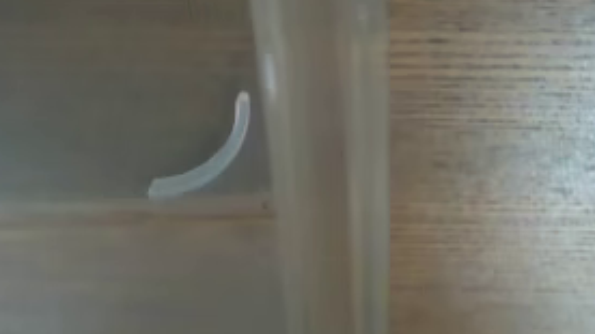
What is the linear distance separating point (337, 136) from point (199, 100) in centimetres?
3.4

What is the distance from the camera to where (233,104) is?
6.47 inches

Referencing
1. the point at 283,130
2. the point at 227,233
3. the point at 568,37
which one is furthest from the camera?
the point at 227,233

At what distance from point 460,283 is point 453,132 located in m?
0.054

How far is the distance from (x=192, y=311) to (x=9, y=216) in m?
0.059

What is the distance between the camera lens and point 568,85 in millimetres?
157

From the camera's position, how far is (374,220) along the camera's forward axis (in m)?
0.187

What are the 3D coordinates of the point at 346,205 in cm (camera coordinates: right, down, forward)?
(1.3, 1.0, 18.4)

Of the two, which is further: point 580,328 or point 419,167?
point 580,328

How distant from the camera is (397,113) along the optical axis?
164 mm

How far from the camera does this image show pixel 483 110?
16.2 centimetres

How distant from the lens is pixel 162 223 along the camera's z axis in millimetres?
189

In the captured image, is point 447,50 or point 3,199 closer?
point 447,50

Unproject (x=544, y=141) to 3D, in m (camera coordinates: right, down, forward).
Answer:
(0.060, -0.006, 0.167)

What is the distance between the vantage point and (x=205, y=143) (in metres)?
0.172

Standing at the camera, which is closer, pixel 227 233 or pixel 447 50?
pixel 447 50

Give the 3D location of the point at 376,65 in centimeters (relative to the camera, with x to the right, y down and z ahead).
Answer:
(1.8, -2.3, 15.7)

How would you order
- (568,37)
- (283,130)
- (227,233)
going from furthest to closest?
(227,233) > (283,130) > (568,37)

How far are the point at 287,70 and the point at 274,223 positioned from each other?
0.155 feet

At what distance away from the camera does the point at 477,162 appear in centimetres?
17.2

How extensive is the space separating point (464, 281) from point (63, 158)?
0.372 ft

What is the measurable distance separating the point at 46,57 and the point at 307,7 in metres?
0.060

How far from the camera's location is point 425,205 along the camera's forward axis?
18.2 centimetres
